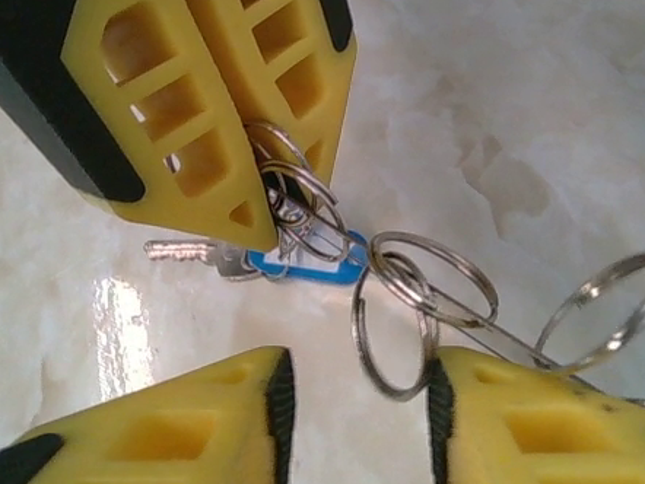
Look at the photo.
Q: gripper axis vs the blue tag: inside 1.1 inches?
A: No
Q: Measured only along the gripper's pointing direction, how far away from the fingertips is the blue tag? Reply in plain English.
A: It's 4.4 inches.
